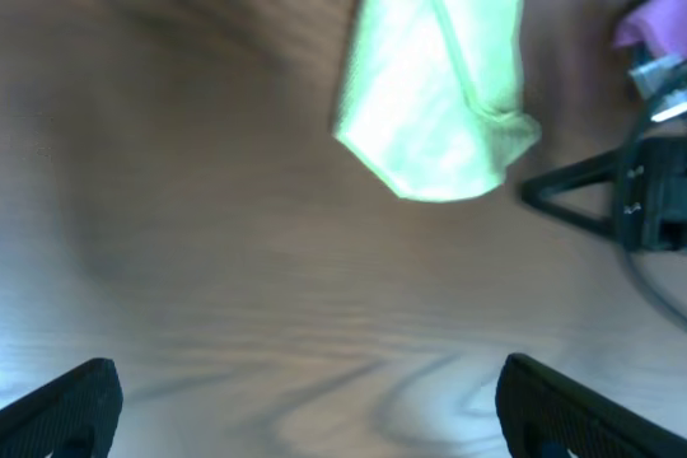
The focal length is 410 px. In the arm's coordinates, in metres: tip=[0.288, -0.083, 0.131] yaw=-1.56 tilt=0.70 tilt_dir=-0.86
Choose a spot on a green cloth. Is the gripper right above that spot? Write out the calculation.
Green cloth: at (434, 126)
Going straight down, the gripper lands at: (148, 285)
Offset right in the image ≈ 0.199 m
Offset up in the image ≈ 0.105 m
Image right, in the arm's axes = (cos(yaw), sin(yaw)) = (cos(-1.56), sin(-1.56)) = (0.011, -1.000)
Image up, in the arm's axes = (-sin(yaw), cos(yaw)) = (1.000, 0.011)
Move = offset right * image right + offset up * image up = 0.199 * (0.011, -1.000) + 0.105 * (1.000, 0.011) = (0.107, -0.198) m
Goal = tip + move = (0.288, -0.083) + (0.107, -0.198) = (0.395, -0.281) m
Length of the move = sqrt(0.107^2 + (-0.198)^2) = 0.225 m
Lined up (within 0.02 m)? 0.225 >= 0.02, so no
